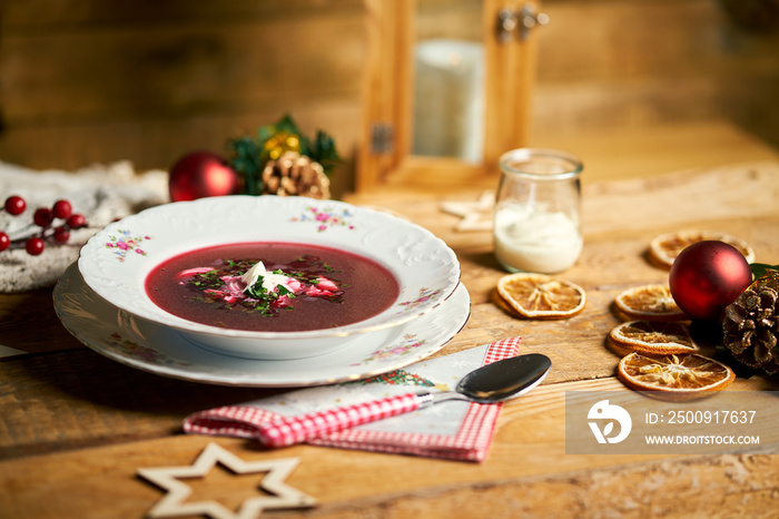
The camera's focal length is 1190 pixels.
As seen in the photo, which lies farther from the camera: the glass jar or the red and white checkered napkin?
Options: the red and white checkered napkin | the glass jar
the glass jar
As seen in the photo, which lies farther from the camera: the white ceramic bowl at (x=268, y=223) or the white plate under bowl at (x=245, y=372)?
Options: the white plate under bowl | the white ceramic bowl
the white ceramic bowl
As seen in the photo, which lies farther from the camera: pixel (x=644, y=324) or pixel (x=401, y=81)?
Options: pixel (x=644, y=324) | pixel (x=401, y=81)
pixel (x=401, y=81)
